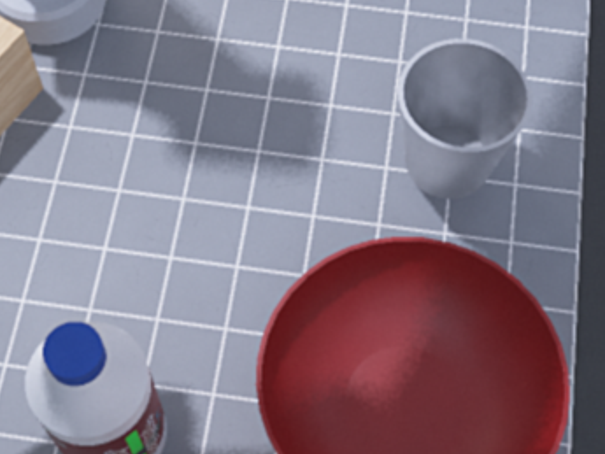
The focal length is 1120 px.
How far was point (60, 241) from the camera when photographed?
740 millimetres

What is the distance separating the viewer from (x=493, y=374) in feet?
2.269

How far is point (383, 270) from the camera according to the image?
701 mm

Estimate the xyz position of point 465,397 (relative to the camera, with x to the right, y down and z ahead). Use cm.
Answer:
(10.1, 10.5, 69.1)

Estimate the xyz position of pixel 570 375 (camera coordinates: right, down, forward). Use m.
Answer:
(0.168, 0.093, 0.702)

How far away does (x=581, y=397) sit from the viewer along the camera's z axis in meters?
1.564

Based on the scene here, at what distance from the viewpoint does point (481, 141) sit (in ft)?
2.529

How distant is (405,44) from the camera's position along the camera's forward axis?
0.814m

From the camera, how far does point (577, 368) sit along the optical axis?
5.191 ft

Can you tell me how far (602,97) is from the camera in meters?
1.788

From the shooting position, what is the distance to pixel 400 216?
29.57 inches

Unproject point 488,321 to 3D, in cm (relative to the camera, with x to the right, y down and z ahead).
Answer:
(11.5, 5.9, 69.7)
